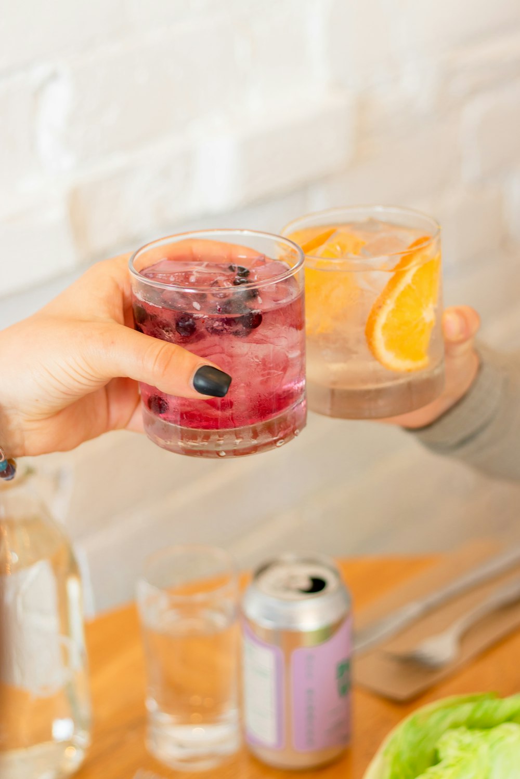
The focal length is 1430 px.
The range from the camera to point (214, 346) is 67 centimeters.
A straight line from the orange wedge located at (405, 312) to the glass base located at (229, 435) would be 12 centimeters long.
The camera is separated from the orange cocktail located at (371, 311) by 72 centimeters.
